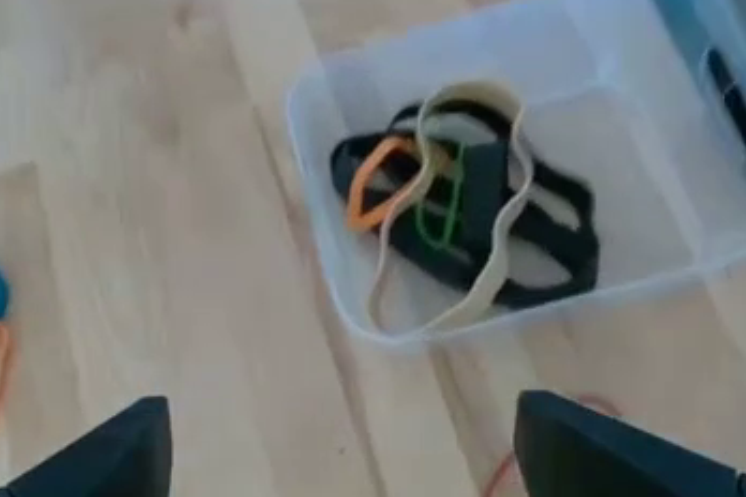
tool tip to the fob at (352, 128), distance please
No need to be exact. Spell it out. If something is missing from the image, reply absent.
absent
Does this frame include the bin?
Yes.
